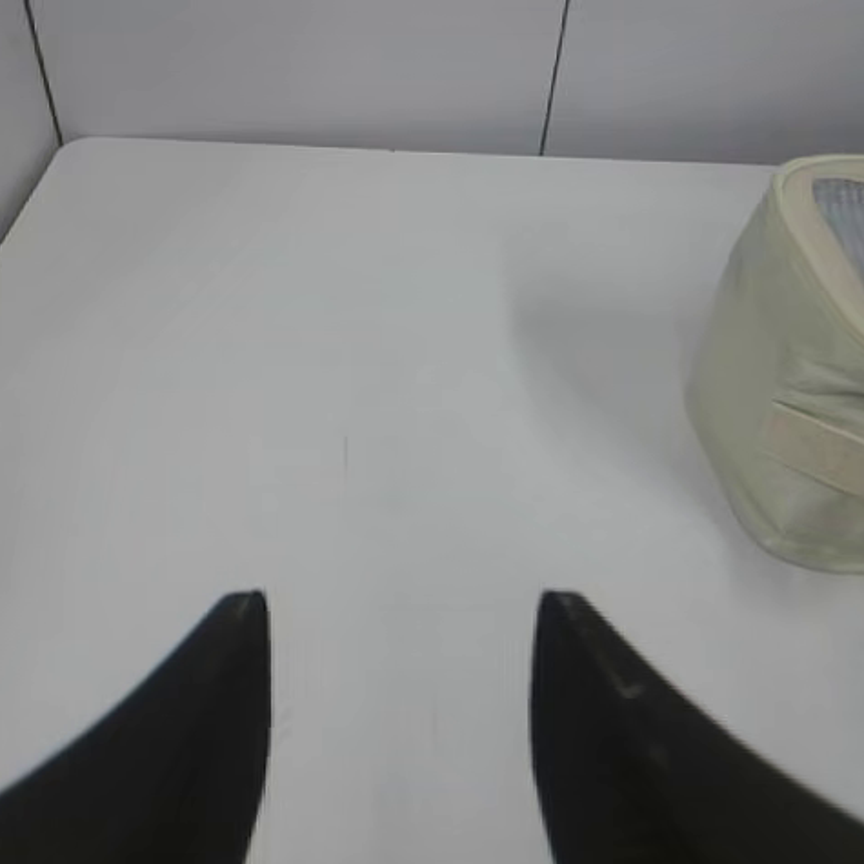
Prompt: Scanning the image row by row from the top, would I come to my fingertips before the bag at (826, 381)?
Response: No.

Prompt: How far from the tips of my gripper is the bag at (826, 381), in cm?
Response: 31.3 cm.

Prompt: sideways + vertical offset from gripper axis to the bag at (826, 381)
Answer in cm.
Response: 17.9 cm right, 4.7 cm down.

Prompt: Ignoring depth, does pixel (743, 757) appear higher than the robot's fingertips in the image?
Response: No.

